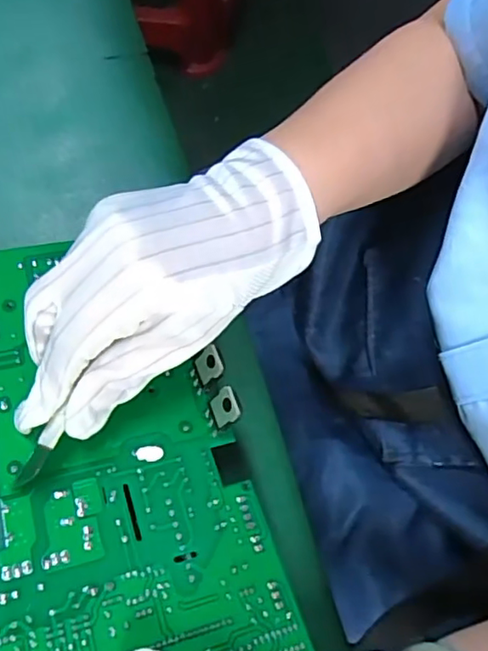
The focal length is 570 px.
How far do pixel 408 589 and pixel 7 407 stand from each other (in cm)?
31.1

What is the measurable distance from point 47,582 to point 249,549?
0.288 ft

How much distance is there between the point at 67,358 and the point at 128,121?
7.64 inches

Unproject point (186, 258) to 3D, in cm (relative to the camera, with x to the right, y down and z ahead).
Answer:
(-2.4, -2.7, 22.9)

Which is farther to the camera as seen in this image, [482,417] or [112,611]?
[482,417]

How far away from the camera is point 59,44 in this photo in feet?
1.216

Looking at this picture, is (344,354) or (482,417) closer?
(482,417)

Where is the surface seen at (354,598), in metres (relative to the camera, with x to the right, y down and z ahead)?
(0.075, 0.195, 0.436)

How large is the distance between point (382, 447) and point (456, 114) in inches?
8.33

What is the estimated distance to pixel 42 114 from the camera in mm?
354

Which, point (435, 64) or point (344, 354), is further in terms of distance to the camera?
point (344, 354)

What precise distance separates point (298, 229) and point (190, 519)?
0.140 metres

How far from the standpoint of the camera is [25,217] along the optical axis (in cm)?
33.8

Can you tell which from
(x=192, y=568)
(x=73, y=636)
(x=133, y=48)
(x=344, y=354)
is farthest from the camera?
(x=344, y=354)

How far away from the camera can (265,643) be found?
24.2 cm

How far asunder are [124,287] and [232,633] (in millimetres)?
147

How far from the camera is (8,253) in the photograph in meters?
0.303

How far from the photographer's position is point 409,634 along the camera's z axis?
43.8 cm

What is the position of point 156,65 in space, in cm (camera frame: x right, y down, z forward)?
(-18.2, -53.6, 113.8)

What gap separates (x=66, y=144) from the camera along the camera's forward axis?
34.8cm

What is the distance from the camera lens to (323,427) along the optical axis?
43.0 cm

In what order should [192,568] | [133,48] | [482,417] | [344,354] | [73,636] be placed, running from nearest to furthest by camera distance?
1. [73,636]
2. [192,568]
3. [482,417]
4. [133,48]
5. [344,354]

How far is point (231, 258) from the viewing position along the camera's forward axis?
0.240 metres
